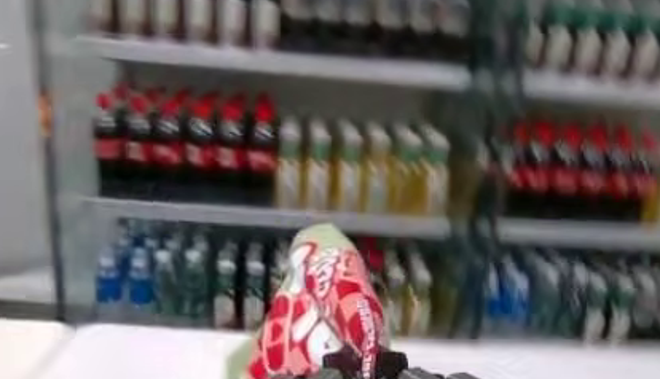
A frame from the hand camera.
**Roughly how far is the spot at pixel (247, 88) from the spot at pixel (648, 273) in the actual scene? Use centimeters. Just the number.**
128.9

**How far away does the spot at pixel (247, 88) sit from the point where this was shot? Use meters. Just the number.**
1.554

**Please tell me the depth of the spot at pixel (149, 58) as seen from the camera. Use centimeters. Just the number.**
123.5

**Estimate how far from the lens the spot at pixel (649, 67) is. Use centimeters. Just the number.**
136.3

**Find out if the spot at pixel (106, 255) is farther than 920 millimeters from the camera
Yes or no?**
Yes

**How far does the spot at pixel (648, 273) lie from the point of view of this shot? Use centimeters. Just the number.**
151.7

